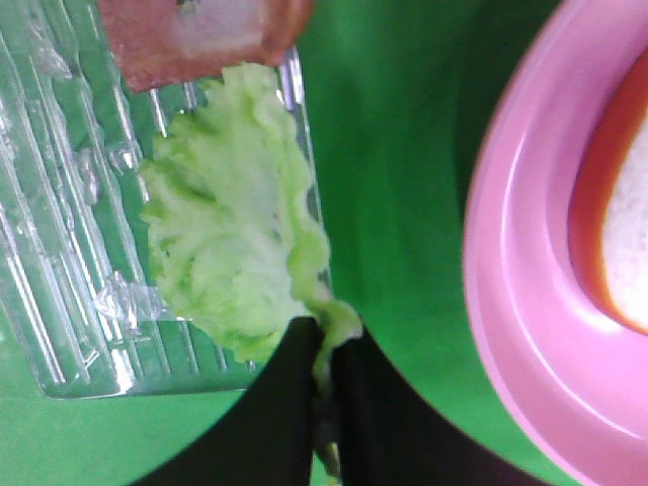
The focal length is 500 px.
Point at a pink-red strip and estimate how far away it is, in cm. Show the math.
Location: (193, 39)
Edges: (109, 46), (293, 46)
Span in the image = 293 - 109 = 184 px
True span ≈ 5.4 cm
Distance = focal length * true span / span in the image = 500 * 5.4 / 184 = 14.7 cm
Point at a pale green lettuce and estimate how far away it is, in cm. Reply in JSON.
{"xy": [228, 228], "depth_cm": 15.1}
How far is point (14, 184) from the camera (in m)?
0.17
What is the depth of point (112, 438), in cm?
20.2
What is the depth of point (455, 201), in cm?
16.0
